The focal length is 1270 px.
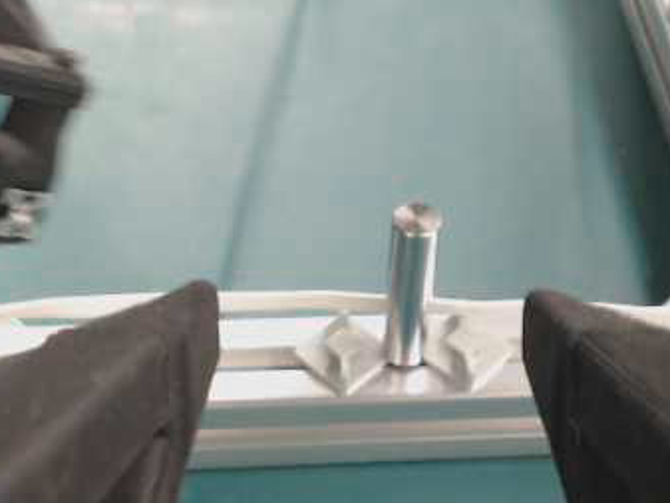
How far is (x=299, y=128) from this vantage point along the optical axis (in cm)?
45.0

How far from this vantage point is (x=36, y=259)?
40.1 cm

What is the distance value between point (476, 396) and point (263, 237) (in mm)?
109

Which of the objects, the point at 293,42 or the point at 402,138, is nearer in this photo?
the point at 402,138

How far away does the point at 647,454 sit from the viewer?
0.112 meters

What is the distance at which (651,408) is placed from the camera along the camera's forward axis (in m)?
0.110

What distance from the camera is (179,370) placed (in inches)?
5.57

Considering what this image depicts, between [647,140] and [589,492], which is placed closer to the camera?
[589,492]

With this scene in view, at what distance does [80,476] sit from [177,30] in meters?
0.397

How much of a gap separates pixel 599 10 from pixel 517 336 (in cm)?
20.5

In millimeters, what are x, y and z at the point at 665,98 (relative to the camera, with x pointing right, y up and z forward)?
(116, 54, 444)

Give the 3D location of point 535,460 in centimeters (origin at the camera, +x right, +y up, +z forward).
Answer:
(5.6, -5.9, 35.4)

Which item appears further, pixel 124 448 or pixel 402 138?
pixel 402 138

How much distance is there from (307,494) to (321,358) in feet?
0.127

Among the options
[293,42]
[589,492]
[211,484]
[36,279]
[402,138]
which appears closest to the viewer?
[589,492]

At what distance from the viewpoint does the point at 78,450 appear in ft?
0.346

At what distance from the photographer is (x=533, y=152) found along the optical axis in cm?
44.3

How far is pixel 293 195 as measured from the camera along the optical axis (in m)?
0.425

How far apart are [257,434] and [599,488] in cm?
21.0

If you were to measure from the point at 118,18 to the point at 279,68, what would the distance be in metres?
0.070

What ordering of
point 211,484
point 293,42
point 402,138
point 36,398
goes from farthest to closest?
point 293,42
point 402,138
point 211,484
point 36,398

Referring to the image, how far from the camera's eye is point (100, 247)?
0.406 meters

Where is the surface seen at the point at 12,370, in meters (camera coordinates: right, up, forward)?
(-0.030, -0.011, 0.118)
